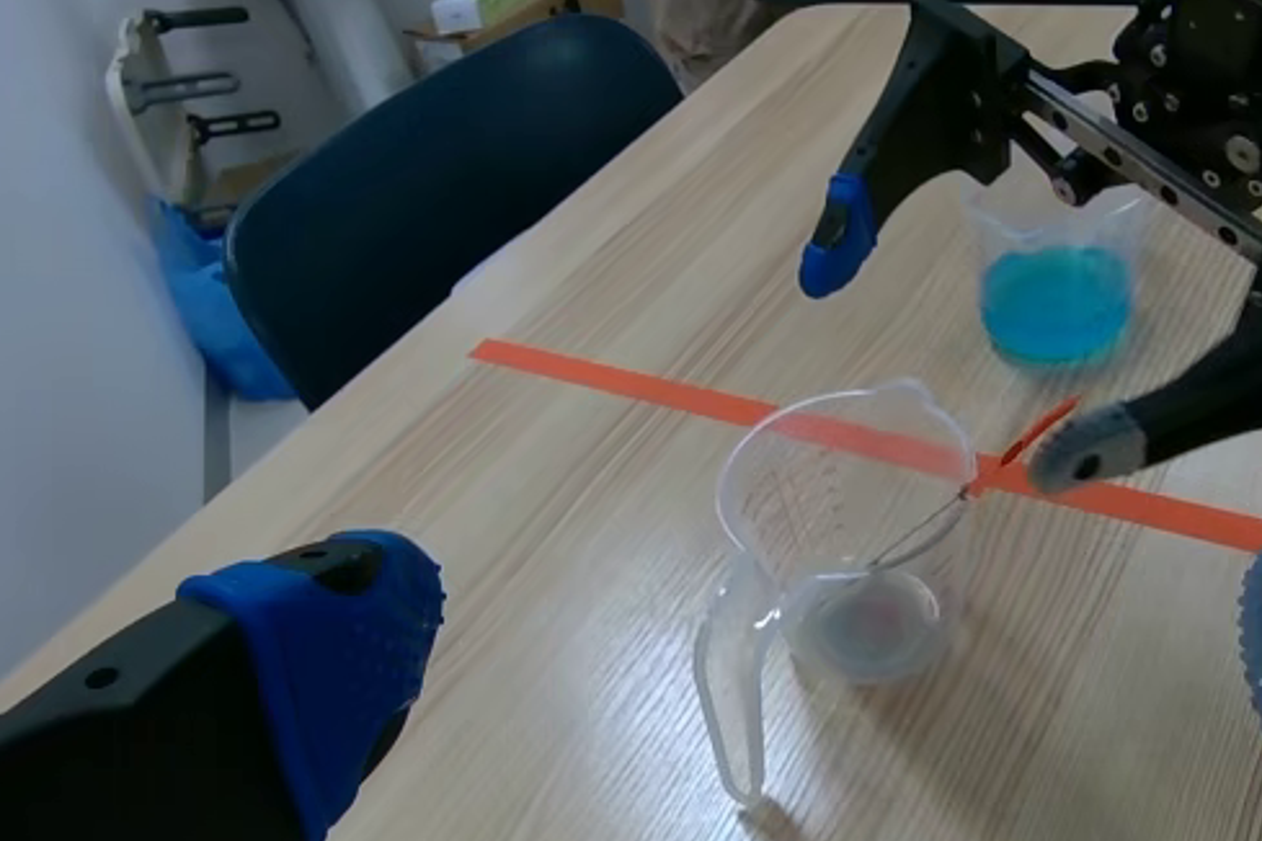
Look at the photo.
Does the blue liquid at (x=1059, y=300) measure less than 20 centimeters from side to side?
Yes.

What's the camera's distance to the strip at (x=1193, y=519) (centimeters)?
About 43.0 centimeters.

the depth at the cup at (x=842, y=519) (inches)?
About 17.1 inches.

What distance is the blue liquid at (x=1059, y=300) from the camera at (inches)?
About 19.2 inches.

